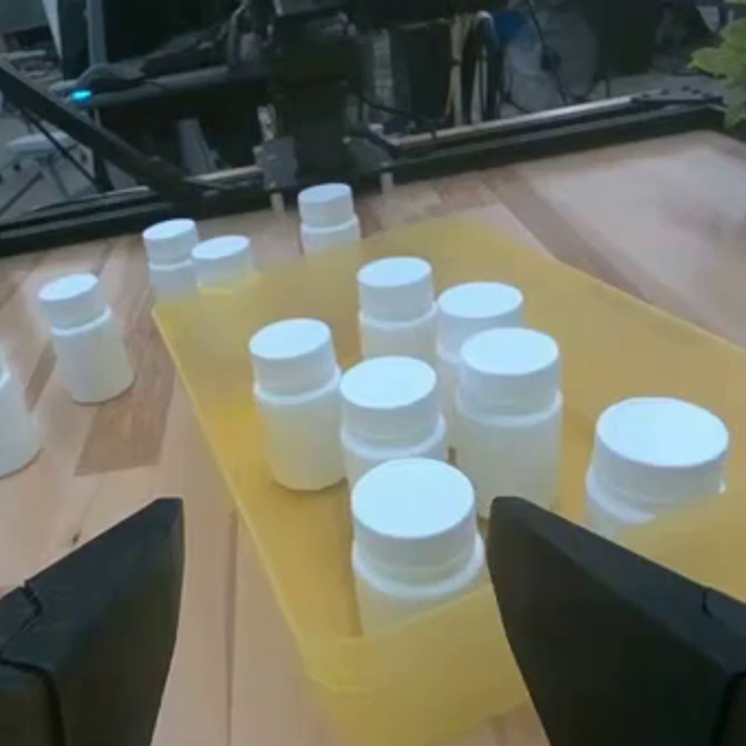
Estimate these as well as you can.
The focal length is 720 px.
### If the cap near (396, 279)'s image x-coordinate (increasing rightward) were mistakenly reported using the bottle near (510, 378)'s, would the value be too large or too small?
Too large.

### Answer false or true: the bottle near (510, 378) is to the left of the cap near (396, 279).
False.

